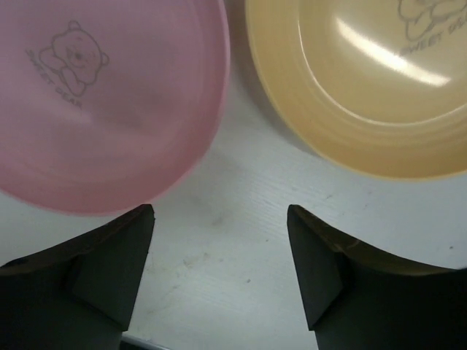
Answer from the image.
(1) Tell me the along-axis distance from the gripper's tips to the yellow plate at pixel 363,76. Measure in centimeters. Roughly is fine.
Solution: 7 cm
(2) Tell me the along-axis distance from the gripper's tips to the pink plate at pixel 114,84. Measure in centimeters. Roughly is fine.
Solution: 8 cm
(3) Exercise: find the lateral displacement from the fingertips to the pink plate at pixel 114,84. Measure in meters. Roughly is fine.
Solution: left by 0.07 m
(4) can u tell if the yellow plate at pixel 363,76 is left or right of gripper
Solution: right
